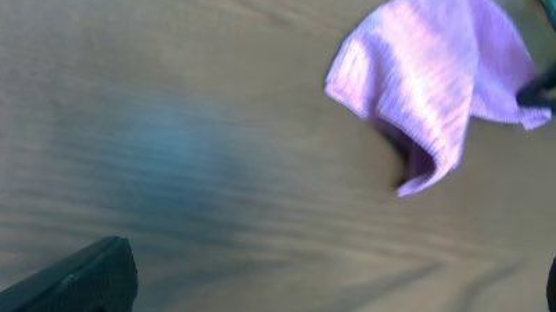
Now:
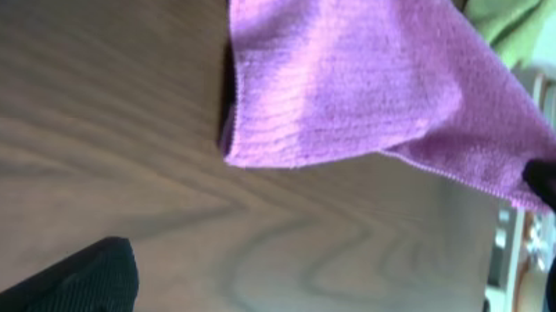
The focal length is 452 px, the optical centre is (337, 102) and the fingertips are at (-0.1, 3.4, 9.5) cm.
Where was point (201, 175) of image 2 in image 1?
[390, 243]
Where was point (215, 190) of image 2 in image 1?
[408, 253]
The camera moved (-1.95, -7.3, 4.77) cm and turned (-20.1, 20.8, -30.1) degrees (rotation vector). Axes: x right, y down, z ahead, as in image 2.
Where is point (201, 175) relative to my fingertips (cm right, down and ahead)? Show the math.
In image 1: (390, 243)
Lens distortion: small
Without the rotation = (390, 243) rotated by (20.1, -20.8, 30.1) degrees = (193, 52)
Disparity in y = 52 - 175 = -123 px
Pixels from centre = 52 - 102 = -50 px
Depth = (focal length * move down - pixels from centre * move ahead) / disparity = (452 * (-7.3) - (-50) * 4.77) / (-123) = (-3299.6 - (-238.5)) / (-123) = -3061.1 / (-123) = 24.9 cm
Right of the camera = (x - centre x) * depth / focal length = (201 - 337) * 24.9 / 452 = -7.5 cm
Down from the camera = (y - centre y) * depth / focal length = (175 - 102) * 24.9 / 452 = 4.0 cm
Offset = (right, down, depth) - fingertips = (-7.5, 4.0, 24.9) - (-0.1, 3.4, 9.5) = (-7.4, 0.6, 15.4) cm
Between the fingers? no
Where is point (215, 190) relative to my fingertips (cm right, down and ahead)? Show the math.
In image 1: (408, 253)
Lens distortion: small
Without the rotation = (408, 253) rotated by (20.1, -20.8, 30.1) degrees = (205, 69)
Disparity in y = 69 - 190 = -121 px
Pixels from centre = 69 - 102 = -33 px
Depth = (focal length * move down - pixels from centre * move ahead) / disparity = (452 * (-7.3) - (-33) * 4.77) / (-121) = (-3299.6 - (-157.41)) / (-121) = -3142.19 / (-121) = 26.0 cm
Right of the camera = (x - centre x) * depth / focal length = (215 - 337) * 26.0 / 452 = -7.0 cm
Down from the camera = (y - centre y) * depth / focal length = (190 - 102) * 26.0 / 452 = 5.1 cm
Offset = (right, down, depth) - fingertips = (-7.0, 5.1, 26.0) - (-0.1, 3.4, 9.5) = (-6.9, 1.7, 16.5) cm
Between the fingers? no
